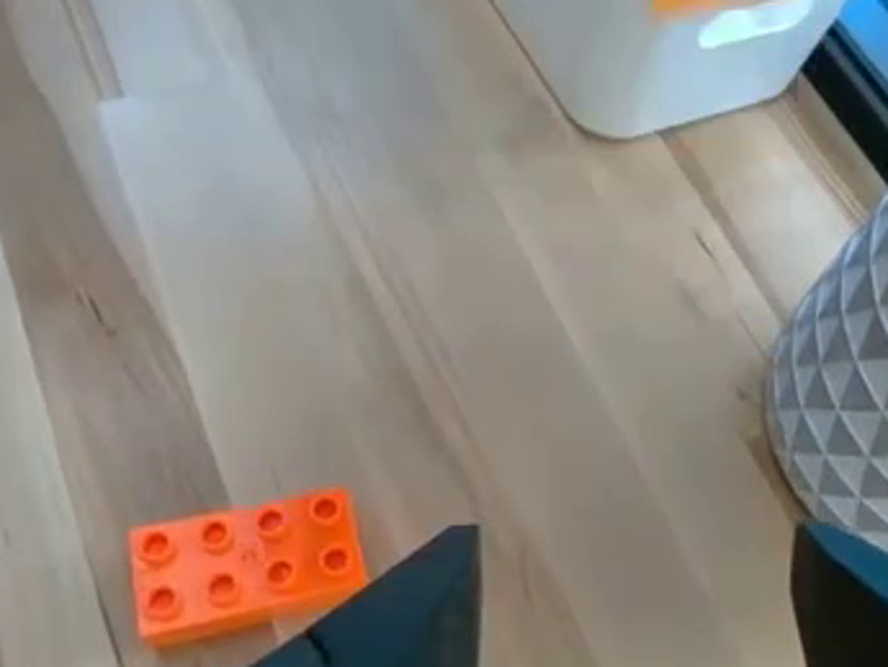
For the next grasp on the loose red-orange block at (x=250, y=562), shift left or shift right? left
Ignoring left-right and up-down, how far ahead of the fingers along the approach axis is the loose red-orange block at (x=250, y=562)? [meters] 0.117
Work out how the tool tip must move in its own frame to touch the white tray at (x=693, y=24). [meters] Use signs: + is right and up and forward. (+0.038, +0.084, +0.257)
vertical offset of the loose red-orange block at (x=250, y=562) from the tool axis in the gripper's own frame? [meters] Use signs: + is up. -0.071
